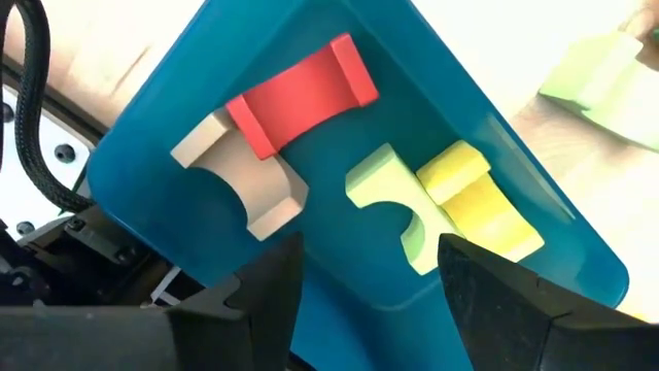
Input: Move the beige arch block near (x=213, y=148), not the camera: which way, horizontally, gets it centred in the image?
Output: right
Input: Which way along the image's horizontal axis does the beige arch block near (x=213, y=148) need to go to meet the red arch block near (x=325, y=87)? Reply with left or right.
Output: right
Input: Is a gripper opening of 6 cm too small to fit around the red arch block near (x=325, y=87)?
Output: no
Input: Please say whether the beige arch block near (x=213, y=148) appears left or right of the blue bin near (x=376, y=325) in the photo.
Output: left
